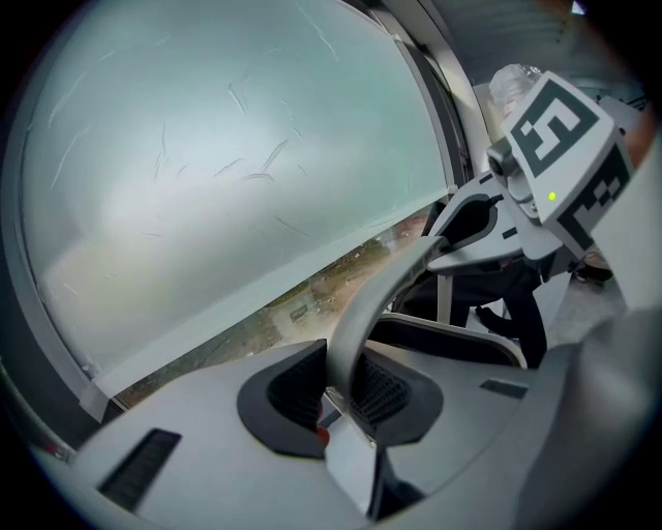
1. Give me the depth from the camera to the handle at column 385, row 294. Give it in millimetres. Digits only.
88
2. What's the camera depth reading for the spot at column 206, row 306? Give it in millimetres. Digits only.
198
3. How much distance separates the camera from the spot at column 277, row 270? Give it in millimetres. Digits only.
264
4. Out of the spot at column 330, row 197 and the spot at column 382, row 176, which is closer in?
spot at column 330, row 197
